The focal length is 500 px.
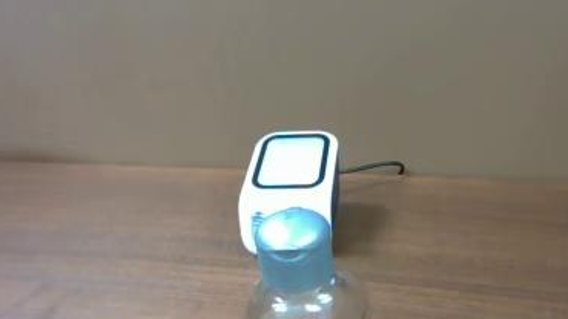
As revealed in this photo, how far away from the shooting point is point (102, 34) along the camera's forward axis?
2.372ft

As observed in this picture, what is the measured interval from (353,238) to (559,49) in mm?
305

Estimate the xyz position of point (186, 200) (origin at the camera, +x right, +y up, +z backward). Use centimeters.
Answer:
(-11.8, -5.2, -64.5)

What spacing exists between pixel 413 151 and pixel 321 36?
0.182m

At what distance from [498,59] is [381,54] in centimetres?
13.5

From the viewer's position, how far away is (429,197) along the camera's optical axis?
0.568 meters

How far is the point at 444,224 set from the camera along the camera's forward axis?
1.650 feet

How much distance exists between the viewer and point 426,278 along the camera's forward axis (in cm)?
42.2

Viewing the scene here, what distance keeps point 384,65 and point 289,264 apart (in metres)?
0.442

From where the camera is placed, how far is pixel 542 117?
547 millimetres

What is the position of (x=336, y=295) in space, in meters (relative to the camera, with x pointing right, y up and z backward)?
(0.023, -0.059, -0.211)

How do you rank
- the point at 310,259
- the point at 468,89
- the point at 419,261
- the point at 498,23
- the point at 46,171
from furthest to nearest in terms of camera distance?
1. the point at 46,171
2. the point at 468,89
3. the point at 498,23
4. the point at 419,261
5. the point at 310,259

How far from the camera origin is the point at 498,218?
0.501 m

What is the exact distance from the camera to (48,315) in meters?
0.455

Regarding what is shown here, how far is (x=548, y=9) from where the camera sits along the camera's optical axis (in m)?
0.504

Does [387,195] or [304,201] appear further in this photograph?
[387,195]

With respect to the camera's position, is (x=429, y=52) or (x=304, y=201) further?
(x=429, y=52)

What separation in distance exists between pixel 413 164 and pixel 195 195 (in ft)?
0.925

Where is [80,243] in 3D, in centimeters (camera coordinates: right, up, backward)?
(-21.9, -9.3, -57.5)

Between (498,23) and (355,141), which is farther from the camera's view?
(355,141)

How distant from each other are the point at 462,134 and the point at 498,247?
0.601ft

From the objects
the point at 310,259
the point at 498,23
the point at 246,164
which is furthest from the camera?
the point at 246,164

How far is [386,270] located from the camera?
44.1 cm
